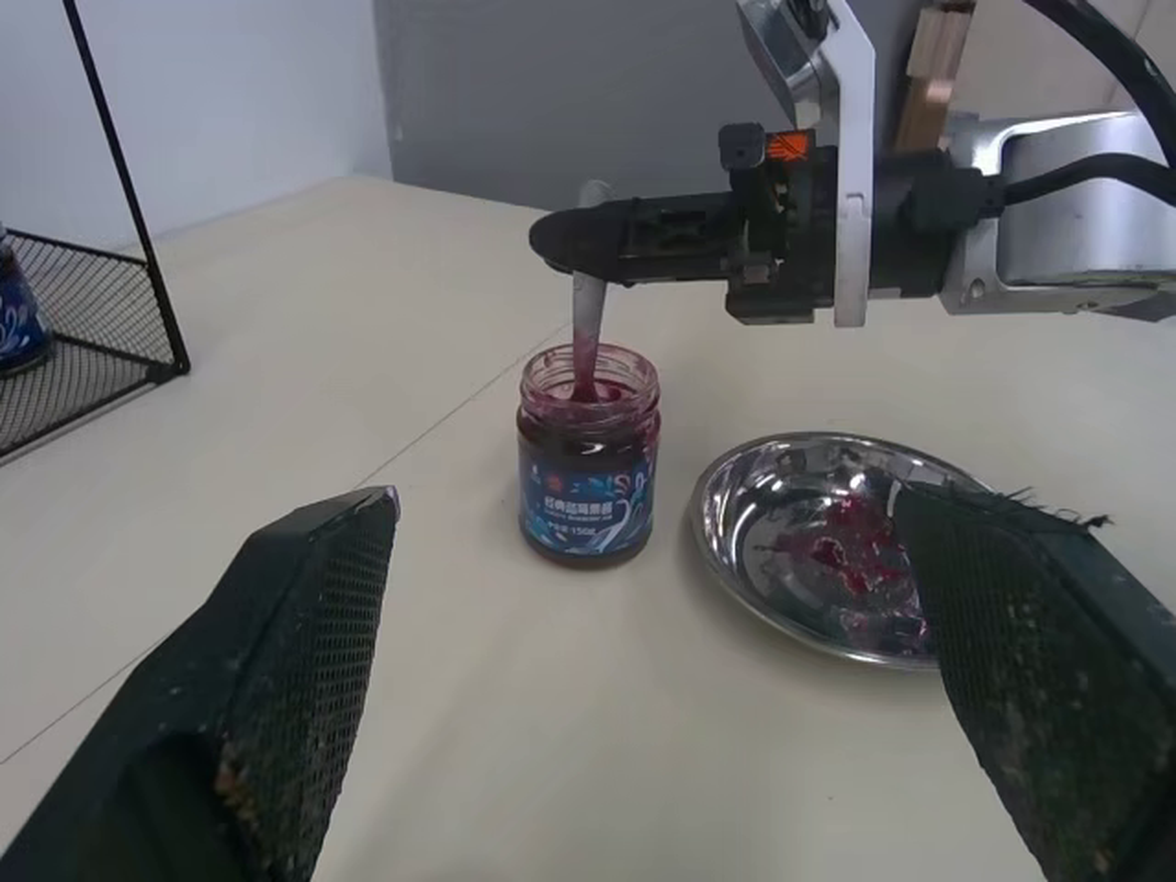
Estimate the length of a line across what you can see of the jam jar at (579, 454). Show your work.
Actual size ≈ 5.3 cm
Edge pixels: (520, 454), (655, 454)
Size in the image = 655 - 520 = 135 px
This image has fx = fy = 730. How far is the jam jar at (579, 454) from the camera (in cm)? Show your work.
Distance = focal length * actual size / size in the image = 730 * 5.3 / 135 = 28.7 cm
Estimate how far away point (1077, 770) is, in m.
0.065
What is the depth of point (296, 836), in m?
0.066
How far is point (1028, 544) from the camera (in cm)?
7.2
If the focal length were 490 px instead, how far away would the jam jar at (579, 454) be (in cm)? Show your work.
Distance = focal length * actual size / size in the image = 490 * 5.3 / 135 = 19.2 cm
